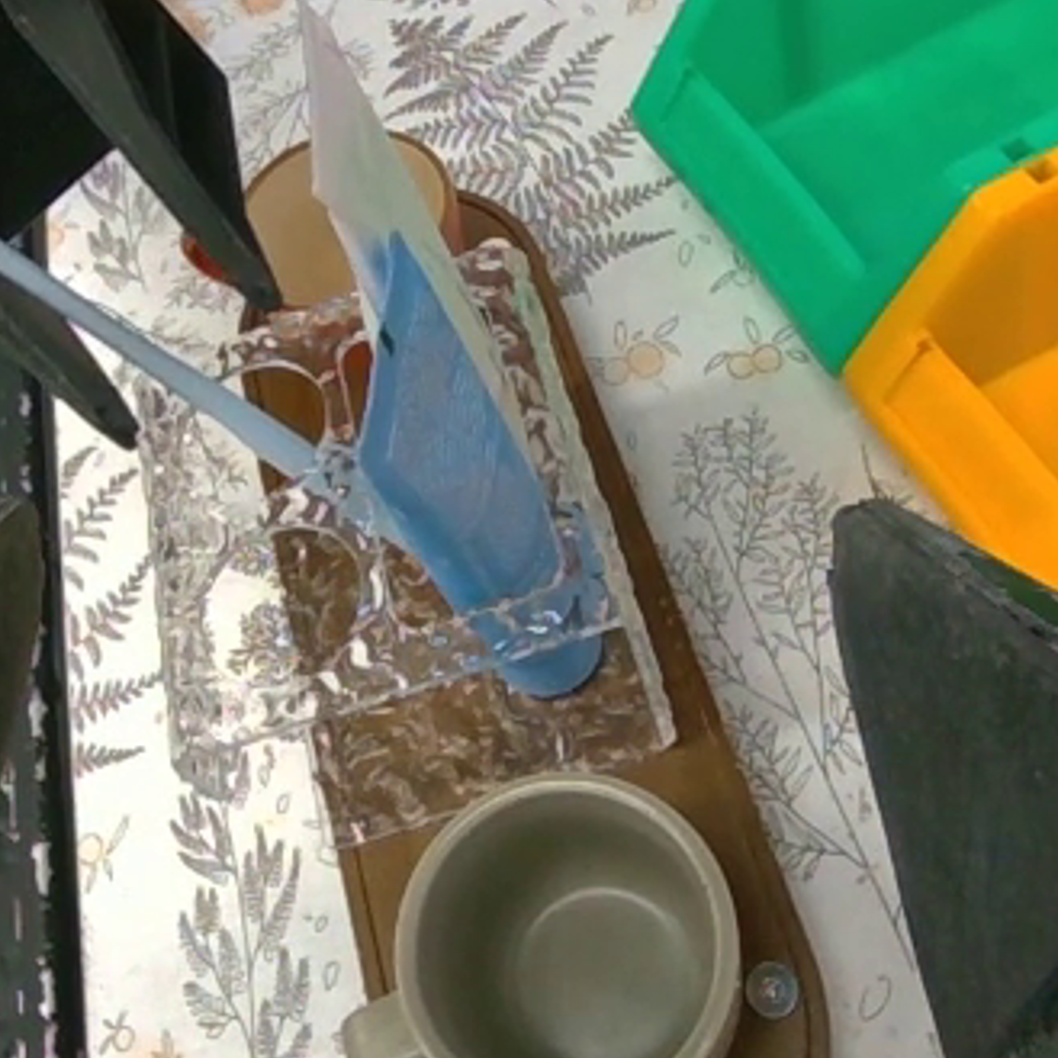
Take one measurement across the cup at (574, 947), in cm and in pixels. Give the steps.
Real span ≈ 6.7 cm
Edge pixels: (393, 947), (738, 947)
Span in the image = 738 - 393 = 345 px
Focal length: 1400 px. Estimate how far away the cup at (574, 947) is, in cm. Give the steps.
Distance from the camera = focal length · real span / span in the image = 1400 · 6.7 / 345 = 27.2 cm
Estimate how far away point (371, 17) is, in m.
0.55
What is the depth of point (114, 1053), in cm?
35.8
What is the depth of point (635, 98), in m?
0.44
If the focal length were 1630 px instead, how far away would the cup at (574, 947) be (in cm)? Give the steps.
Distance from the camera = focal length · real span / span in the image = 1630 · 6.7 / 345 = 31.7 cm
